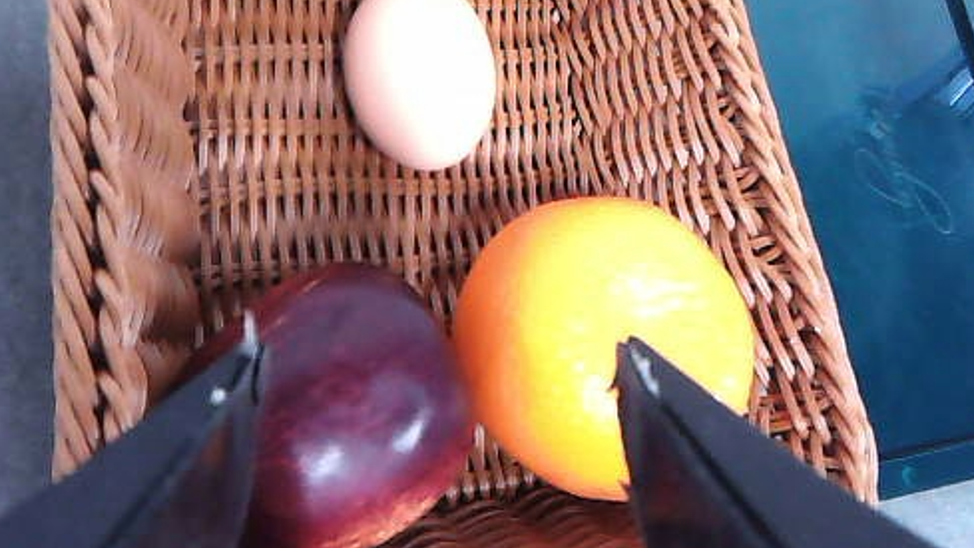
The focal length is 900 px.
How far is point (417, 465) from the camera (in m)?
0.193
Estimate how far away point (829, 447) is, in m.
0.243
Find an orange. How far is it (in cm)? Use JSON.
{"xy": [580, 275], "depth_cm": 22.3}
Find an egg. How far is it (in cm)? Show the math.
Pixel: (417, 56)
Endpoints: (343, 72), (494, 72)
Size in pixels = 494 - 343 = 151 px
True size ≈ 4.4 cm
Depth = focal length × true size / size in pixels = 900 × 4.4 / 151 = 26.2 cm
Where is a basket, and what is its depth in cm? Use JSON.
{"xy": [214, 166], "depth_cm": 25.6}
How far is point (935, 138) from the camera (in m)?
0.390
